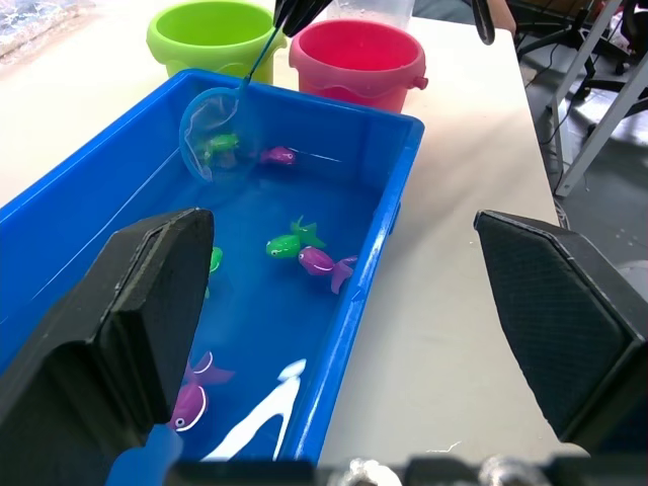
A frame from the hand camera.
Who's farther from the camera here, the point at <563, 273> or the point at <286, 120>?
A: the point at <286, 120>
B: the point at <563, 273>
A: the point at <286, 120>
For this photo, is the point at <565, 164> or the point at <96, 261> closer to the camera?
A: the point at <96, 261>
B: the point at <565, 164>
A: the point at <96, 261>
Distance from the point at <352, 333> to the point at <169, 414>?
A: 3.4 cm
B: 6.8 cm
B: 6.8 cm
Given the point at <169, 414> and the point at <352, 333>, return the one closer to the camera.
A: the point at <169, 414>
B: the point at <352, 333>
A: the point at <169, 414>
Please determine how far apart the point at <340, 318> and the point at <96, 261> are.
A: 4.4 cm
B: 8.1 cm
B: 8.1 cm
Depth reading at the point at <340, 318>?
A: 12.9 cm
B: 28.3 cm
A: 12.9 cm
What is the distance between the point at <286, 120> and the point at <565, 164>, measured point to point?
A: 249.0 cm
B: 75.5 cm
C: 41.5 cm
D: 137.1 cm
D: 137.1 cm
